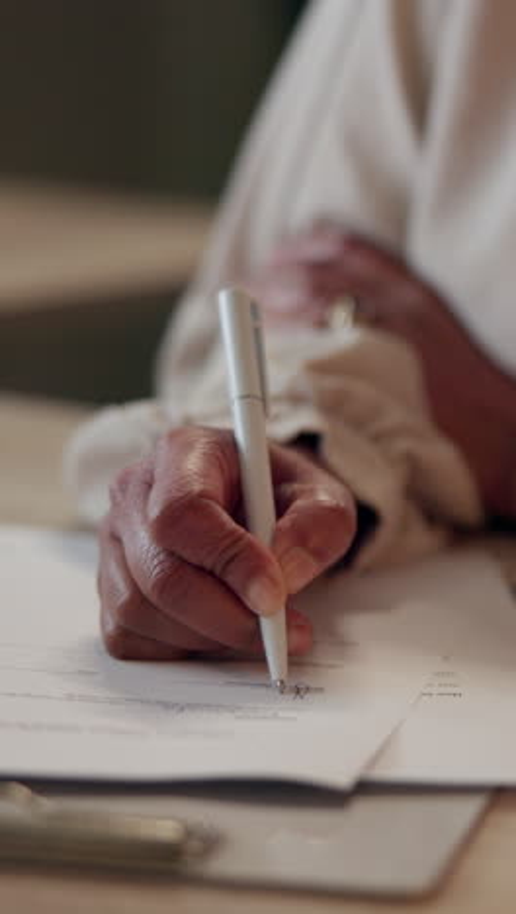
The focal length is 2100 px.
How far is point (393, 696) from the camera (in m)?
0.629
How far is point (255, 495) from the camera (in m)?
0.650
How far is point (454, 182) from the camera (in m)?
0.856
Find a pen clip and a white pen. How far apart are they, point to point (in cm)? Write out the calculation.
Pen clip: pixel (260, 354), depth ~ 71.0 cm
White pen: pixel (255, 446), depth ~ 66.6 cm
Offset in the image plane ~ 3.1 cm
Depth offset = 71.0 - 66.6 = 4.4 cm
Distance = sqrt(offset in the image plane**2 + depth offset**2) = sqrt(3.1**2 + 4.4**2) = 5.4 cm
